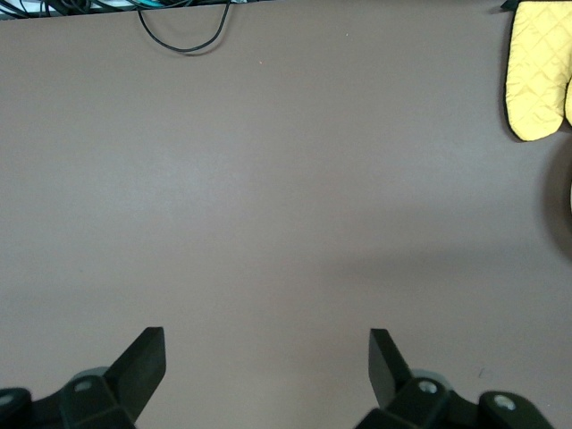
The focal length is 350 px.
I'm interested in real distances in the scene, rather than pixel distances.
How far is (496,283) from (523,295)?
0.054m

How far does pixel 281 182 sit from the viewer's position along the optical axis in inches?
24.01

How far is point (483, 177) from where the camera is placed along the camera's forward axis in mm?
606

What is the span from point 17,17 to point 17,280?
0.462 meters

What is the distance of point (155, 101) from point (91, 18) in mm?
180

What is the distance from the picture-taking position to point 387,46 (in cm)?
59.5

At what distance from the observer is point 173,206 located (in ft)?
2.014

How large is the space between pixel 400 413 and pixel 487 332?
64.4 centimetres

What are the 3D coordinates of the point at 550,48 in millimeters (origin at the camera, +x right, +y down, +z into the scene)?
(439, -286, 579)

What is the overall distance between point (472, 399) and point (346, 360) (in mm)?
244

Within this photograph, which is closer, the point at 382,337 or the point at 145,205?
the point at 382,337

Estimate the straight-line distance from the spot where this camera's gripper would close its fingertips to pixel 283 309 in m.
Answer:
0.470

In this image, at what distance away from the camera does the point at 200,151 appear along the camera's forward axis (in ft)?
1.994

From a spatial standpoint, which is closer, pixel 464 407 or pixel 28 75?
pixel 464 407

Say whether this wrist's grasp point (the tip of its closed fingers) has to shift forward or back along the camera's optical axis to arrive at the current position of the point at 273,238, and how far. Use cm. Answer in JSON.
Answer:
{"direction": "forward", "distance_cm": 45.2}

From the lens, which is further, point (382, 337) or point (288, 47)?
point (288, 47)

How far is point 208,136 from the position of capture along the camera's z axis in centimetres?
60.6

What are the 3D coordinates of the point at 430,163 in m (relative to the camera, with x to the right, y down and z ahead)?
(0.248, -0.097, 0.606)

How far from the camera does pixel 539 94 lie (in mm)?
585

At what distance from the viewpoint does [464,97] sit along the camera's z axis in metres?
0.598

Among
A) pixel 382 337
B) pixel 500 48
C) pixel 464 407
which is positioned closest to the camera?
pixel 464 407

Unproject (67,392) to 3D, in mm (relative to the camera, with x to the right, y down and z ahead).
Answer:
(-66, 52, 102)

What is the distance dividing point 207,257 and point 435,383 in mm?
548

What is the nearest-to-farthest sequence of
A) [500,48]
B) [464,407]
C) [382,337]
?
[464,407] → [382,337] → [500,48]

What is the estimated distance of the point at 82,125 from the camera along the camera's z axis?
60.7 centimetres

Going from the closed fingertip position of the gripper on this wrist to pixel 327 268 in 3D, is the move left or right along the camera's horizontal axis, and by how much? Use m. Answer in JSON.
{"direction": "right", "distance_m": 0.079}

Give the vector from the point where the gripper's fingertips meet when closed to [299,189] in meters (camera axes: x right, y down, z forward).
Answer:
(0.030, -0.114, 0.446)
